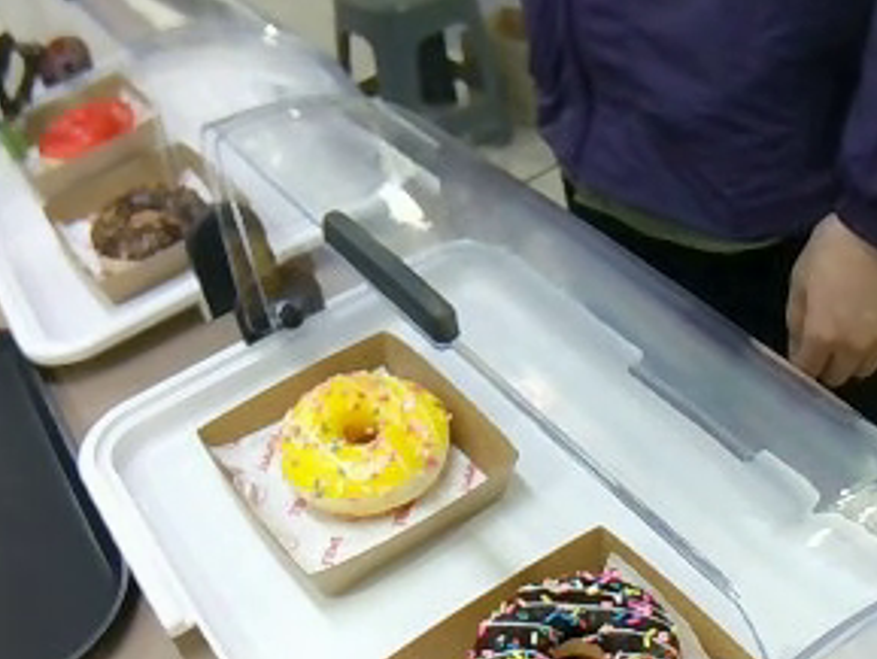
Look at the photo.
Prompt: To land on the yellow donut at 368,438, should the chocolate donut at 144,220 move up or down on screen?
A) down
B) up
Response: A

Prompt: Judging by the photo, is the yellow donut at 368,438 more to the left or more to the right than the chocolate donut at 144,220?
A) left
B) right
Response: B

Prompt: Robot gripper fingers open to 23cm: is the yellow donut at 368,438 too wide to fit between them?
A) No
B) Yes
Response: A

